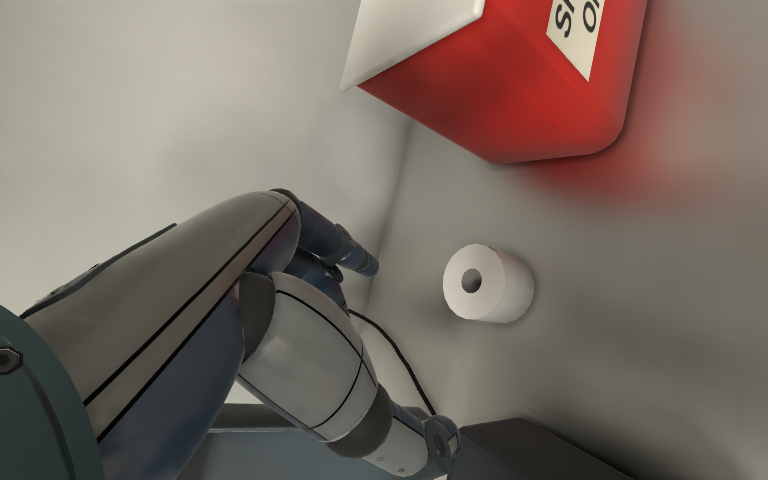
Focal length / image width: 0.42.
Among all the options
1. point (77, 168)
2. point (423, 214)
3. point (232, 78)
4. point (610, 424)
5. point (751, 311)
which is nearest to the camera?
point (751, 311)

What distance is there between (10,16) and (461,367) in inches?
17.18

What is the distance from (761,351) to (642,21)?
0.223 meters

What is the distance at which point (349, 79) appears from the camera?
229 millimetres

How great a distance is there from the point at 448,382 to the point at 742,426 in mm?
191

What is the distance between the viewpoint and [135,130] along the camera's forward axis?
28.7cm

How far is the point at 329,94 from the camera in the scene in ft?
1.264

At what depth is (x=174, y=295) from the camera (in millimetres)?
63

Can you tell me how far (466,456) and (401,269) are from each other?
8.77 inches

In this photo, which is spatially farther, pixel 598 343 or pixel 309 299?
pixel 598 343

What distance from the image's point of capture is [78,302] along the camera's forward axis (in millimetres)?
57

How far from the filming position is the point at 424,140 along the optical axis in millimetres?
420

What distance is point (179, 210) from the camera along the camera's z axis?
1.017ft

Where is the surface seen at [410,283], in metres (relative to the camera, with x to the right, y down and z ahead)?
(0.030, 0.049, 0.384)

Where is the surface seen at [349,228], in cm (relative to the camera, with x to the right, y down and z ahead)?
(-4.2, -1.4, 41.5)

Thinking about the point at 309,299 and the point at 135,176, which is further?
the point at 135,176

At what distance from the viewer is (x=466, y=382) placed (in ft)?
0.979

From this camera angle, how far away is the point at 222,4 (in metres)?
0.316

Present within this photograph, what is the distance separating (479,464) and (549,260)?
5.97 inches

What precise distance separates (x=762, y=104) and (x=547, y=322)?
0.576 feet

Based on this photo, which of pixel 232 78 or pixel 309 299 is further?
pixel 232 78

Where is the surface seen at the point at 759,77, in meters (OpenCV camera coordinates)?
(0.212, -0.092, 0.192)

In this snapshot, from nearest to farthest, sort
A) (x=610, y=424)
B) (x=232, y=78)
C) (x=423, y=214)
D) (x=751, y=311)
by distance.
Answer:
(x=751, y=311) < (x=610, y=424) < (x=232, y=78) < (x=423, y=214)
